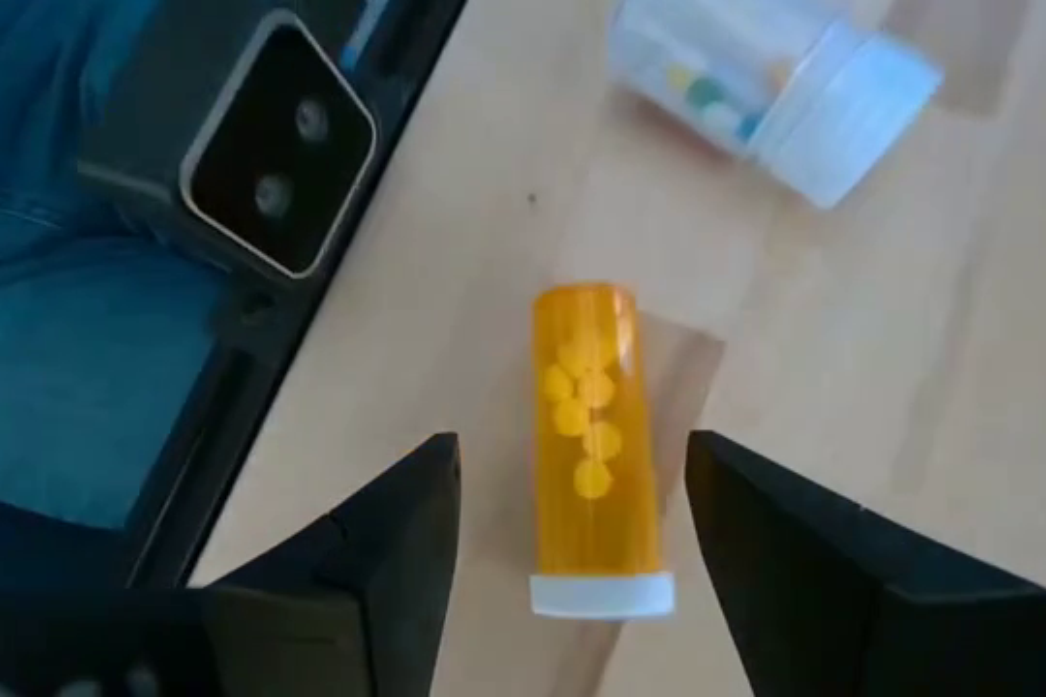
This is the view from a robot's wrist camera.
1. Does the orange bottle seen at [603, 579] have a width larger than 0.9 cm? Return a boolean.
True
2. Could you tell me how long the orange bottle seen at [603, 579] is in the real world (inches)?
About 2.5 in.
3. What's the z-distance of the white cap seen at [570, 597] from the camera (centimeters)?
About 11.2 cm.
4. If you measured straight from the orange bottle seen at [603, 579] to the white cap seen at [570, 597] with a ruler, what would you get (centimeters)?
About 0.7 cm.
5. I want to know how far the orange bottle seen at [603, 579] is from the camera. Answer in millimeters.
About 113 mm.
